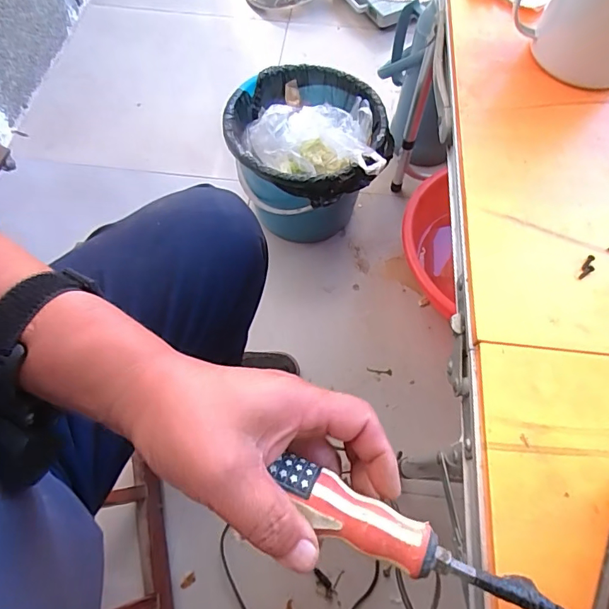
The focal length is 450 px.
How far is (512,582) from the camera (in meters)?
0.230

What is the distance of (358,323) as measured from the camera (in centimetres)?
87.3

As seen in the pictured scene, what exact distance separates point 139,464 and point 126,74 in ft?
3.246

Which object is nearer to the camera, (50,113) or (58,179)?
(58,179)

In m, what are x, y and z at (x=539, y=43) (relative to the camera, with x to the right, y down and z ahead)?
(0.212, -0.237, 0.384)

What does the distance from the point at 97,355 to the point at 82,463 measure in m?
0.193

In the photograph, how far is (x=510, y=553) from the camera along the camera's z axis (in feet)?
0.820

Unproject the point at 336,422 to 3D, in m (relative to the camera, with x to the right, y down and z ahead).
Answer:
(0.017, 0.061, 0.245)

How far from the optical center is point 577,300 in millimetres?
302

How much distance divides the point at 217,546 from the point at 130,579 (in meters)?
0.125

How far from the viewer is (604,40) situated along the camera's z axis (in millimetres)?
350

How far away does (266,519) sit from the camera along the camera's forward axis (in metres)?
0.213

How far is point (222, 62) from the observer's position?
3.721ft

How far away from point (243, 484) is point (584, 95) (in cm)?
42.0

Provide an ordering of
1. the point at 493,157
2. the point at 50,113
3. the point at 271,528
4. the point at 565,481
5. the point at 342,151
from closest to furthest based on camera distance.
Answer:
the point at 271,528 → the point at 565,481 → the point at 493,157 → the point at 342,151 → the point at 50,113

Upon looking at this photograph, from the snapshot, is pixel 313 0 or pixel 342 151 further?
pixel 313 0

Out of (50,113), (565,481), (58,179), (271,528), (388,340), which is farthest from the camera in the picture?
(50,113)

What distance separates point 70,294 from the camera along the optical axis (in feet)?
0.847

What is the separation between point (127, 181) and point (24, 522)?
925mm

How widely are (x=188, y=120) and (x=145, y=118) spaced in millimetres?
106

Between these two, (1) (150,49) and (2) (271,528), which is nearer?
(2) (271,528)

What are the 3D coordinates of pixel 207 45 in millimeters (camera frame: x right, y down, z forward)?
(-253, -676, 1125)

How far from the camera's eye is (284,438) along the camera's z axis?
235 mm
